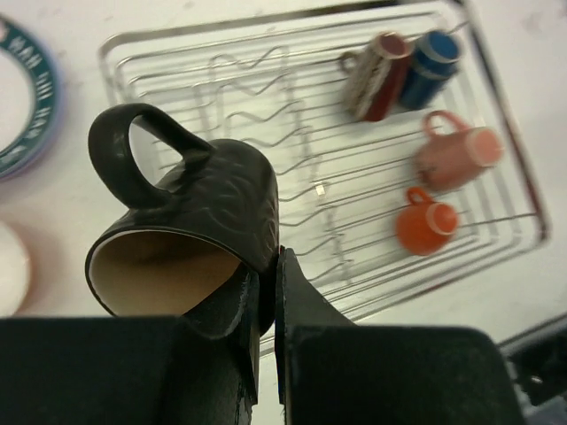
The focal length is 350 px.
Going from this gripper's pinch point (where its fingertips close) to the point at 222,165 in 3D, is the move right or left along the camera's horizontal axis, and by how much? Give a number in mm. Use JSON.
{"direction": "left", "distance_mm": 19}

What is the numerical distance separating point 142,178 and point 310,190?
0.34 metres

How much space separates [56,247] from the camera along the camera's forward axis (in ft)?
1.20

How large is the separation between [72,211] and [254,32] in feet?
1.03

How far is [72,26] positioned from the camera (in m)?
0.40

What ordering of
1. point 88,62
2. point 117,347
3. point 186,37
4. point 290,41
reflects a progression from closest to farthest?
point 117,347
point 88,62
point 186,37
point 290,41

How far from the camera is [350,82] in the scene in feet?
1.34

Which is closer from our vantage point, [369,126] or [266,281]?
[266,281]

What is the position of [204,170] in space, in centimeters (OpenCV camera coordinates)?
(-3.3, -1.8, 13.5)

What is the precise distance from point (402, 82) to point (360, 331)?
439mm

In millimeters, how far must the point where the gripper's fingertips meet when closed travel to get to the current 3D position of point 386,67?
300

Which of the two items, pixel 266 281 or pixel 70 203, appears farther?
pixel 70 203

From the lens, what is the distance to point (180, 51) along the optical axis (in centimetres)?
42.5

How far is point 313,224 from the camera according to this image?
16.97 inches

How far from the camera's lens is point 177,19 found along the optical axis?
43.2cm

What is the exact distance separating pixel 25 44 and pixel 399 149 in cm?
44.9

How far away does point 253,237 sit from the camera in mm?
118

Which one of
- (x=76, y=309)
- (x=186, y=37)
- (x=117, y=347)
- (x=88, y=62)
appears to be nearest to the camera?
(x=117, y=347)

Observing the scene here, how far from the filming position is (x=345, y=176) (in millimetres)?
450

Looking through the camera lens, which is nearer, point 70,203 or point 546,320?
point 70,203

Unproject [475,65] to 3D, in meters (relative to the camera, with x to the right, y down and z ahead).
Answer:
(0.285, -0.229, 0.524)

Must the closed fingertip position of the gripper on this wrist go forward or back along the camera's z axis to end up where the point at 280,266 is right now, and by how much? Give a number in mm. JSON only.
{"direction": "back", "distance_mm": 28}

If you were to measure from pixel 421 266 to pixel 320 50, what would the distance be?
321 mm

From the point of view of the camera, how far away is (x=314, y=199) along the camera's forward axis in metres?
0.44

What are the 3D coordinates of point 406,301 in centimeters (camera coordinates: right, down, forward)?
(15.1, 11.1, 44.4)

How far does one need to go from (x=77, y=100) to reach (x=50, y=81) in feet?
0.13

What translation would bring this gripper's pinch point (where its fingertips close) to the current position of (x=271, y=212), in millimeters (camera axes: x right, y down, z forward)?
(1, -25, -10)
